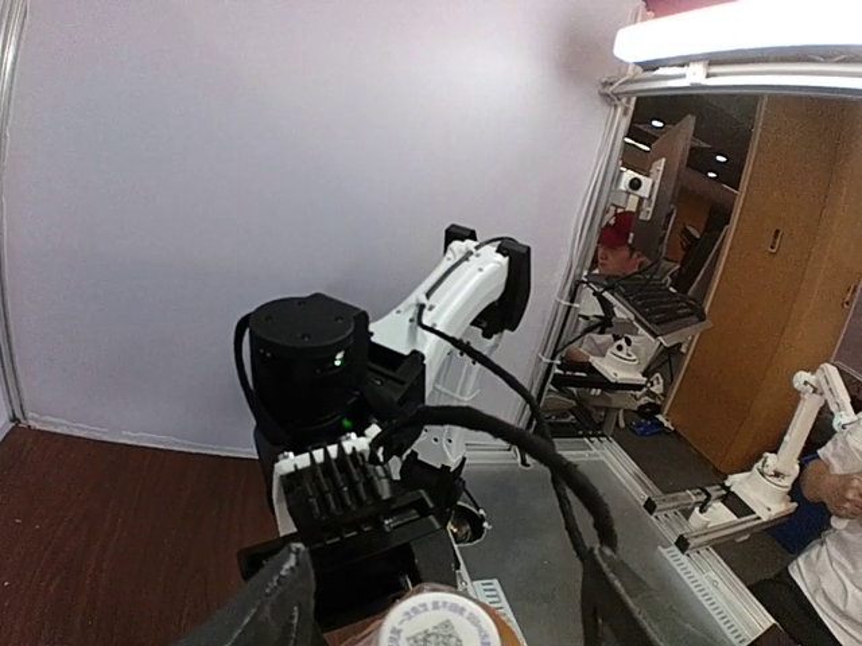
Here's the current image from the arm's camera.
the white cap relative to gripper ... Left by 0.3 cm / down by 0.5 cm / back by 0.9 cm
